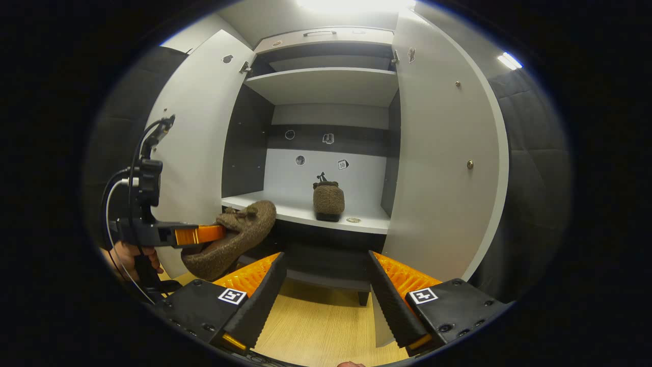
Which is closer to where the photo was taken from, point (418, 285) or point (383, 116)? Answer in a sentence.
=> Between point (418, 285) and point (383, 116), the one that comes first in depth is point (418, 285).
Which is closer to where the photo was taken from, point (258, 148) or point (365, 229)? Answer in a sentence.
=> Between point (258, 148) and point (365, 229), the one that comes first in depth is point (365, 229).
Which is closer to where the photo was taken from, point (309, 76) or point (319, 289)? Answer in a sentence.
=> Between point (309, 76) and point (319, 289), the one that comes first in depth is point (309, 76).
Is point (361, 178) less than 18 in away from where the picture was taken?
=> no
